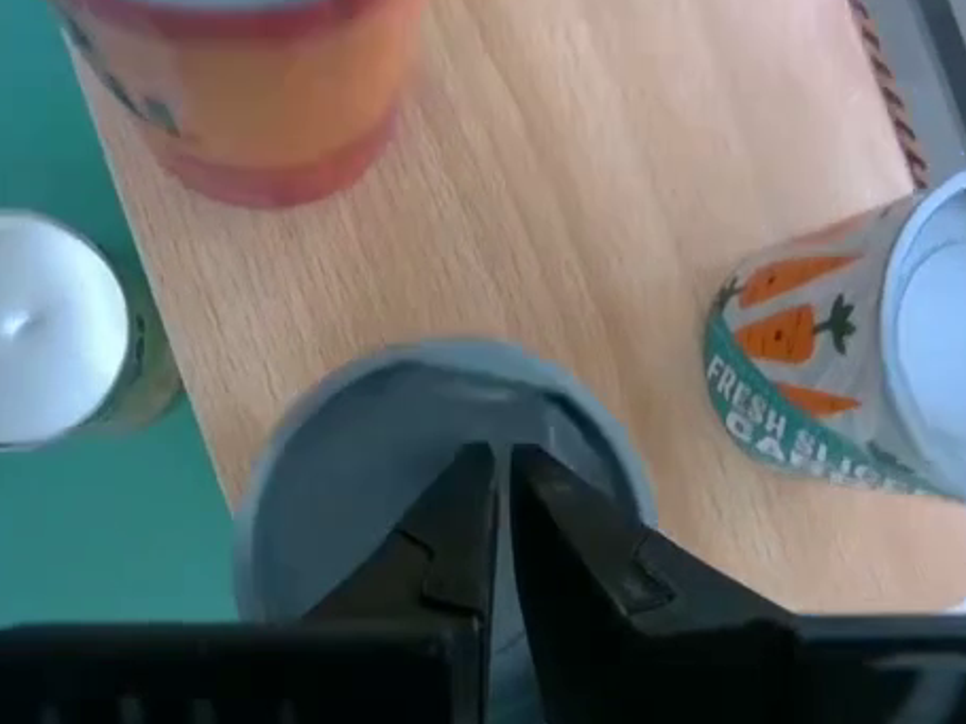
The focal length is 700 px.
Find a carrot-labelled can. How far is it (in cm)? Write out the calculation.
Pixel: (964, 347)
Opposite edges: (918, 194), (918, 493)
Size in the image = 493 − 194 = 299 px
Real size ≈ 5.4 cm
Depth = focal length × real size ÷ size in the image = 700 × 5.4 ÷ 299 = 12.6 cm
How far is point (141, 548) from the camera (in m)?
0.283
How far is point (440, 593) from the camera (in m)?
0.063
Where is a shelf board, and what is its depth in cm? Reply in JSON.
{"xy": [625, 240], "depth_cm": 17.1}
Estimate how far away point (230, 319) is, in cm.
15.4
